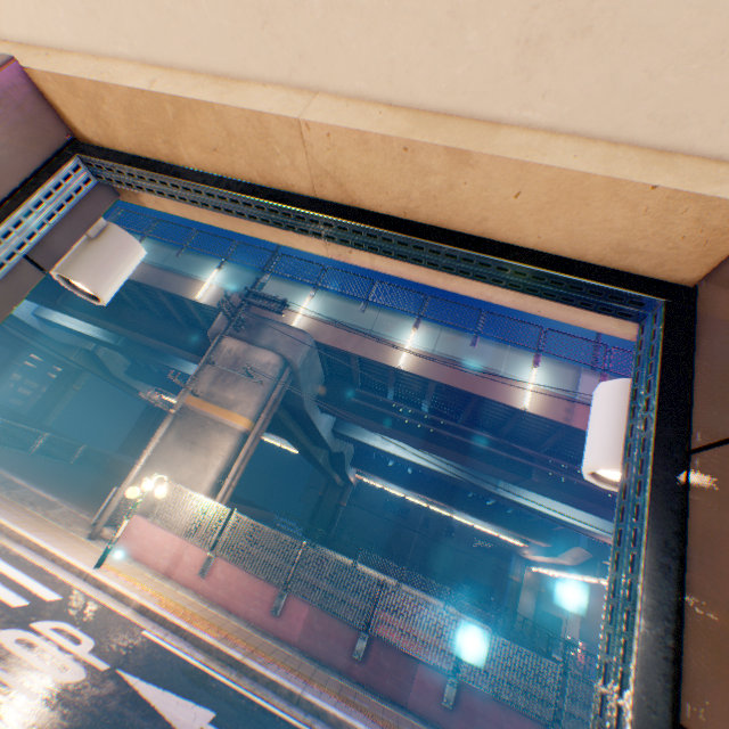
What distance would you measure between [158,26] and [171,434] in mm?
14427

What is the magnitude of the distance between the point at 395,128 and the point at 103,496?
63.8ft

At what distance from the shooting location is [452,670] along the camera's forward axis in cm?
871

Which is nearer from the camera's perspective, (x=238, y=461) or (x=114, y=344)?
(x=238, y=461)

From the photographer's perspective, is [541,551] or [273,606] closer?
[273,606]

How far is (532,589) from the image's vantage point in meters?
36.2

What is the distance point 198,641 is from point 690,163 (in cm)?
1026

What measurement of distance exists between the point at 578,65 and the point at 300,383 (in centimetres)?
1534

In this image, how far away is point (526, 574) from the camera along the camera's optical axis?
3681cm

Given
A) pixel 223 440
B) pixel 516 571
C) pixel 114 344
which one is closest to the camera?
pixel 223 440

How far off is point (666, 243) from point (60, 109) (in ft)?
7.79

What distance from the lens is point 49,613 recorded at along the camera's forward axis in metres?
6.56

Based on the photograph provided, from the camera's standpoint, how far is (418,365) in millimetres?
14898

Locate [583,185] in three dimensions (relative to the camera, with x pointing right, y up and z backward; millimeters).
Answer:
(609, 498, -1012)

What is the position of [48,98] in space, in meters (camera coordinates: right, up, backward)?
(-1.34, 1.13, -1.54)

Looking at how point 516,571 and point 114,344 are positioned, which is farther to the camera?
point 516,571

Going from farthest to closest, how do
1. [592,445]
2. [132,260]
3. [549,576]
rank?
[549,576]
[132,260]
[592,445]

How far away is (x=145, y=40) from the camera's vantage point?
4.29 ft

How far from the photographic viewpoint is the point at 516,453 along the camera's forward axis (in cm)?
1645

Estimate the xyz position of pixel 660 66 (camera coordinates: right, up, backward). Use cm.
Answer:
(70, 70, -86)

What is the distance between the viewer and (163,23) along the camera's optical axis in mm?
1229

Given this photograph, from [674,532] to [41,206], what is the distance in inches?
98.3

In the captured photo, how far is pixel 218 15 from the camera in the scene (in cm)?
114
